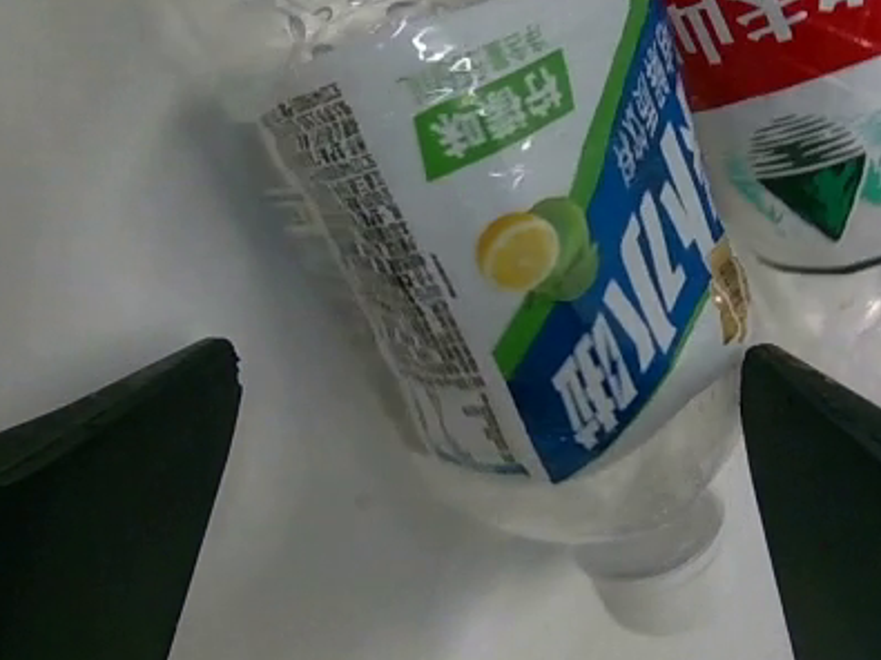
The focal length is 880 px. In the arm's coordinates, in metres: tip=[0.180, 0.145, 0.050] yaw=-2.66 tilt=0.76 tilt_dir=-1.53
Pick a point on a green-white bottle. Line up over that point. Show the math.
Green-white bottle: pixel (520, 233)
Going straight down, the gripper lands at: (482, 362)
Offset right in the image ≈ -0.002 m
Offset up in the image ≈ 0.027 m
Image right, in the arm's axes = (cos(yaw), sin(yaw)) = (cos(-2.66), sin(-2.66)) = (-0.886, -0.463)
Image up, in the arm's axes = (-sin(yaw), cos(yaw)) = (0.463, -0.886)
Move = offset right * image right + offset up * image up = -0.002 * (-0.886, -0.463) + 0.027 * (0.463, -0.886) = (0.014, -0.023) m
New position = tip + move = (0.180, 0.145) + (0.014, -0.023) = (0.194, 0.122) m
Distance to move = sqrt(0.014^2 + (-0.023)^2) = 0.027 m
Lined up to begin with (within 0.02 m)? 0.027 >= 0.02, so no
